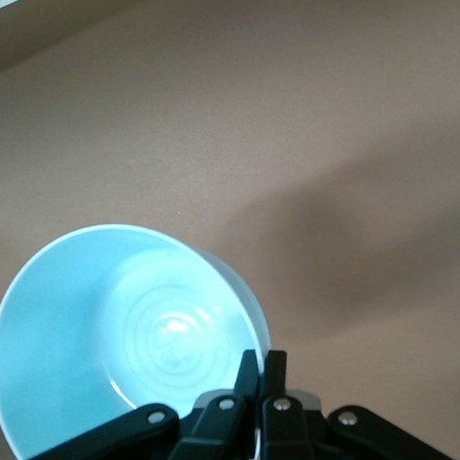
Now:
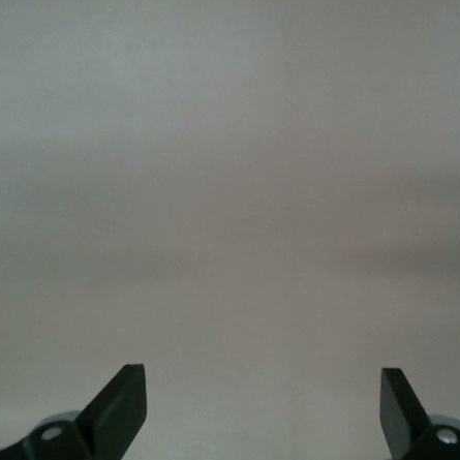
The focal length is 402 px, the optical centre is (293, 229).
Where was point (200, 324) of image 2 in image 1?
out of view
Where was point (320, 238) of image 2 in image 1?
out of view
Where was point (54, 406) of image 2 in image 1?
out of view
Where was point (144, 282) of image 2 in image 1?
out of view
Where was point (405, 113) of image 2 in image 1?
out of view
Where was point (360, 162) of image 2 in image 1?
out of view
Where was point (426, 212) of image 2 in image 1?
out of view
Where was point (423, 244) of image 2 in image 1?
out of view
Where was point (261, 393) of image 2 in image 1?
out of view
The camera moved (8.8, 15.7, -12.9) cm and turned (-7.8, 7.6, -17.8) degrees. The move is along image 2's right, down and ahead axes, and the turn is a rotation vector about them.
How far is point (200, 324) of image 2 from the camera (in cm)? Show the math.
In image 1: out of view, so can't triangulate
Depth ≈ 54.7 cm
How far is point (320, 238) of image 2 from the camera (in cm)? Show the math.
In image 1: out of view, so can't triangulate
Depth ≈ 49.9 cm
